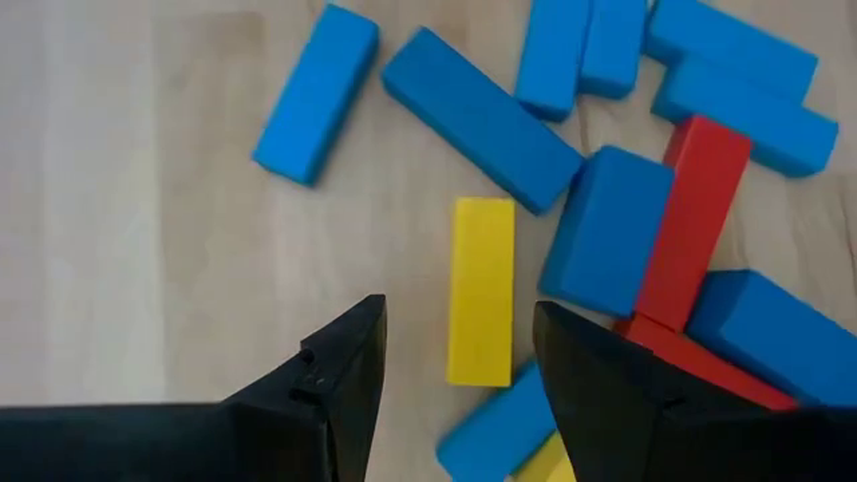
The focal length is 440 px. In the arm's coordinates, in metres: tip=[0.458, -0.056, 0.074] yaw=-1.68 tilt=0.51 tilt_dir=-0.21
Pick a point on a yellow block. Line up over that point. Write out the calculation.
Yellow block: at (481, 291)
Going straight down, the gripper lands at: (450, 318)
Gap right in the image ≈ 0.013 m
Gap up in the image ≈ 0.010 m
Image right, in the arm's axes = (cos(yaw), sin(yaw)) = (cos(-1.68), sin(-1.68)) = (-0.109, -0.994)
Image up, in the arm's axes = (-sin(yaw), cos(yaw)) = (0.994, -0.109)
Move = gap right × image right + gap up × image up = 0.013 × (-0.109, -0.994) + 0.010 × (0.994, -0.109) = (0.009, -0.014) m
New position = tip + move = (0.458, -0.056) + (0.009, -0.014) = (0.467, -0.070) m
Distance to move = √(0.009² + (-0.014)²) = 0.017 m
Lined up before moving (within 0.02 m)? 0.017 < 0.02, so yes
